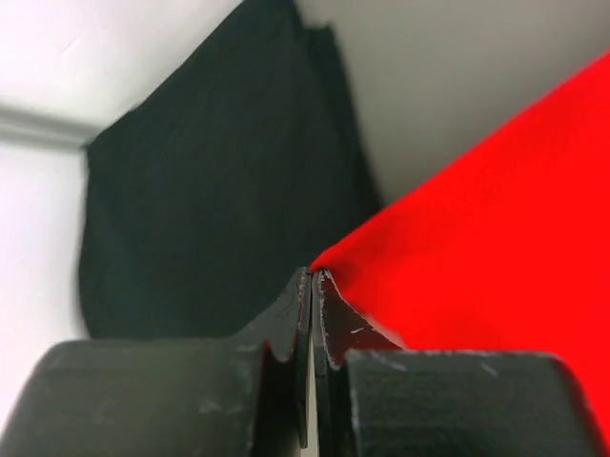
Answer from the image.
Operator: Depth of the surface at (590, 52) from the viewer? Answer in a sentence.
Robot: The z-distance from the camera to the surface at (590, 52) is 20.2 centimetres.
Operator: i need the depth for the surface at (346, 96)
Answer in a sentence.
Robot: The surface at (346, 96) lies at roughly 26.7 centimetres from the camera.
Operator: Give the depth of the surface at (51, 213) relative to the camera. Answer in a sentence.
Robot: The range from the camera to the surface at (51, 213) is 36.6 centimetres.
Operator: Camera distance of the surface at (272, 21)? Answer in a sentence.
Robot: The surface at (272, 21) sits 25.1 centimetres from the camera.
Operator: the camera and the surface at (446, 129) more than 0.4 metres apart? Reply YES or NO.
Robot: NO.
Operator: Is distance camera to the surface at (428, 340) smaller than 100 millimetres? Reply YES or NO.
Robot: NO.
